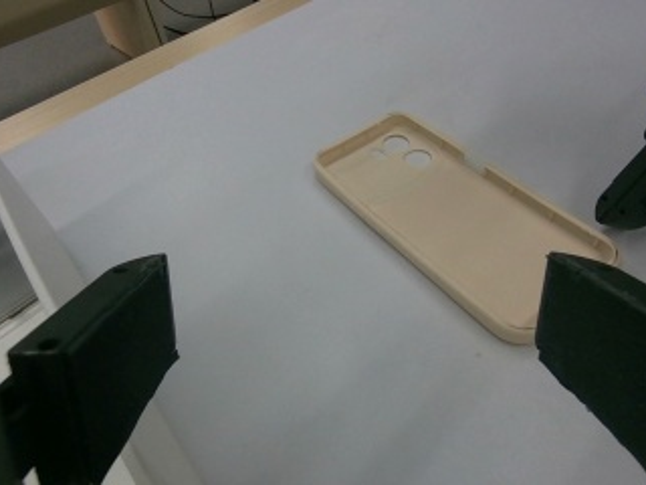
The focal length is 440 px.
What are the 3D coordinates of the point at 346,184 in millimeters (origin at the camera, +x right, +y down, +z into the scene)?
(15, -36, 277)

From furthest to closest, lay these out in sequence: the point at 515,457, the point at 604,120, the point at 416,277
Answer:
the point at 604,120
the point at 416,277
the point at 515,457

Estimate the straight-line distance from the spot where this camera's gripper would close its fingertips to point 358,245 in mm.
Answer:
133

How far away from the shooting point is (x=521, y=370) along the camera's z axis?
7.57 inches

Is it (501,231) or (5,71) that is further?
(5,71)

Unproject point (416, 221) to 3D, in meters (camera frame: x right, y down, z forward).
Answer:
(0.054, -0.012, 0.253)

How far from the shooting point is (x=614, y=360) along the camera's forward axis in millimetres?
77

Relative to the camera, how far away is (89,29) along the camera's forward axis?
2.174 meters

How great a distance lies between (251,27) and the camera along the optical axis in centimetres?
49.5

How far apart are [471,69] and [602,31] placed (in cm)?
12.8

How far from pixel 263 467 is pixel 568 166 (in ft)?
0.804

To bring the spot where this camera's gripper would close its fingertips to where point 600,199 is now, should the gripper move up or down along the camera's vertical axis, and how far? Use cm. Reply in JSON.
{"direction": "up", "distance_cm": 3.0}

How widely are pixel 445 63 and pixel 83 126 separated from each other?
0.301 metres

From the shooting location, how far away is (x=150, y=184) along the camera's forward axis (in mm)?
297

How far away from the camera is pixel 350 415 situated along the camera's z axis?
186 millimetres

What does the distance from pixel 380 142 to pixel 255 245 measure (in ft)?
0.384

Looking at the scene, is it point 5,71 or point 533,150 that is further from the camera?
point 5,71

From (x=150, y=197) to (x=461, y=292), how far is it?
0.667ft

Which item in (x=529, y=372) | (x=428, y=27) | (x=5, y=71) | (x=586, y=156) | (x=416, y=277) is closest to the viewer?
(x=529, y=372)

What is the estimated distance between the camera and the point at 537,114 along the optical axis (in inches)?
12.21

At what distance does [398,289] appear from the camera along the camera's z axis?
22.5 centimetres

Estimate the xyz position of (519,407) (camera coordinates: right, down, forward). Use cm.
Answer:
(8.2, 6.9, 18.2)

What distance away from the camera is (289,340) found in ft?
0.693

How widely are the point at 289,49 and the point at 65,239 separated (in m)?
0.258

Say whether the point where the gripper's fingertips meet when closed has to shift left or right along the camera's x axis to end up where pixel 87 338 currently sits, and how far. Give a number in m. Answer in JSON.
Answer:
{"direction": "left", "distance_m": 0.044}

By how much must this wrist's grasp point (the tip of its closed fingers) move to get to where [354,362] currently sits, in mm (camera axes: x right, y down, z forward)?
(5, 48, 88)

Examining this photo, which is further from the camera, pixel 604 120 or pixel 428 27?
pixel 428 27
